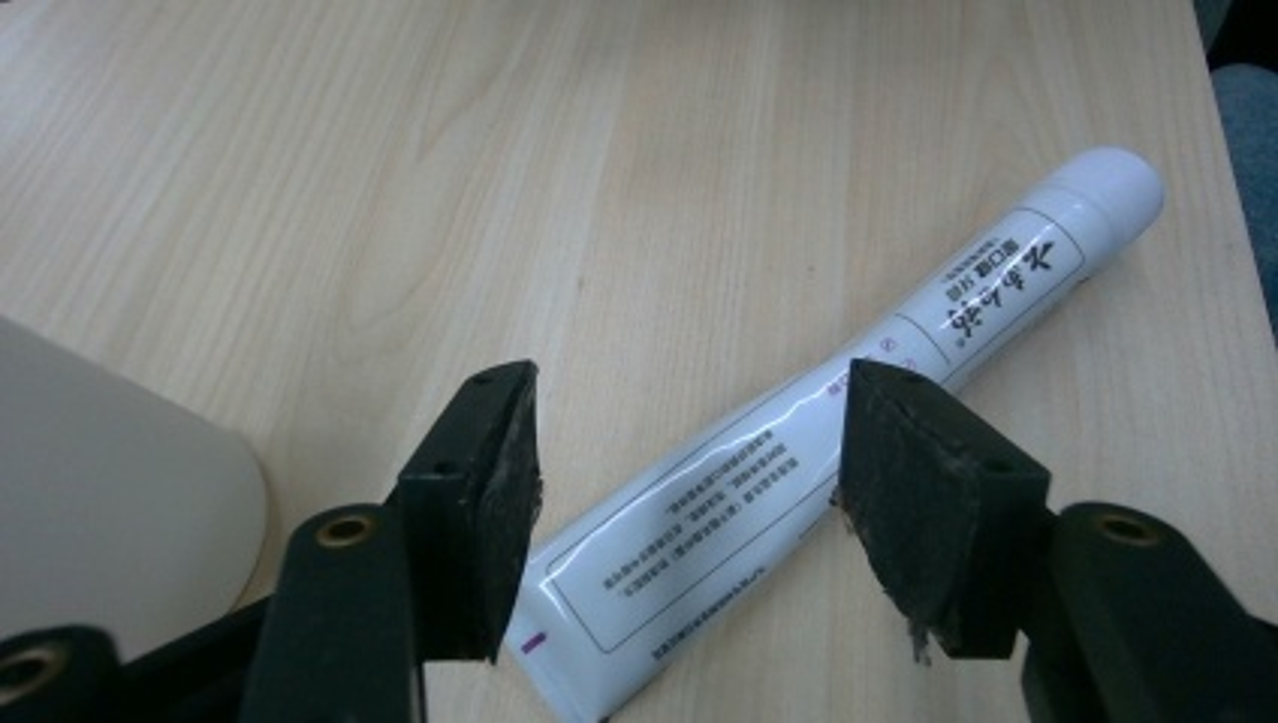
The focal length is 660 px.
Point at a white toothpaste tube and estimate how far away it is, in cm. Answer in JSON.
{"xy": [649, 564], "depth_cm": 15.1}
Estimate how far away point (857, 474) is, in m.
0.096
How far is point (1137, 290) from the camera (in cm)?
18.1
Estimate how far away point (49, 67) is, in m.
0.288
